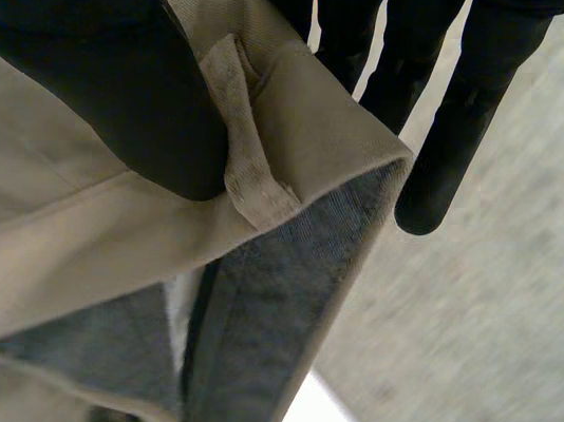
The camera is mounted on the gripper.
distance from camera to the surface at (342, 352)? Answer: 0.676m.
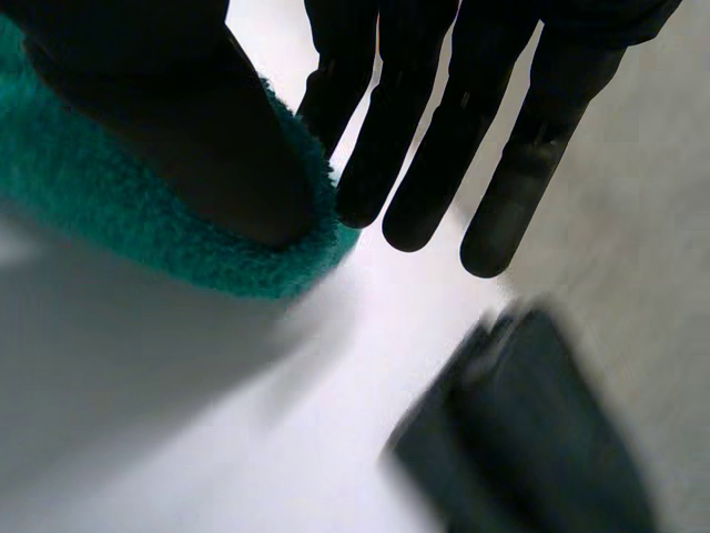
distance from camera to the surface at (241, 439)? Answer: 0.169m.
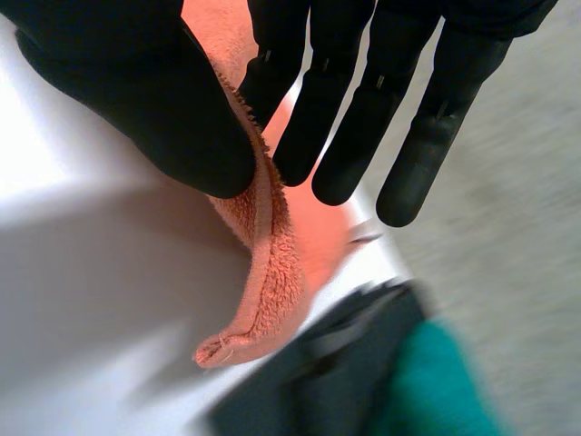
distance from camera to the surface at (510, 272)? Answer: 0.509m.
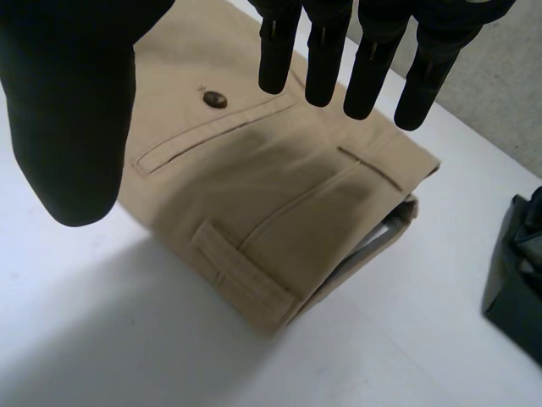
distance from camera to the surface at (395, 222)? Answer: 0.273m.
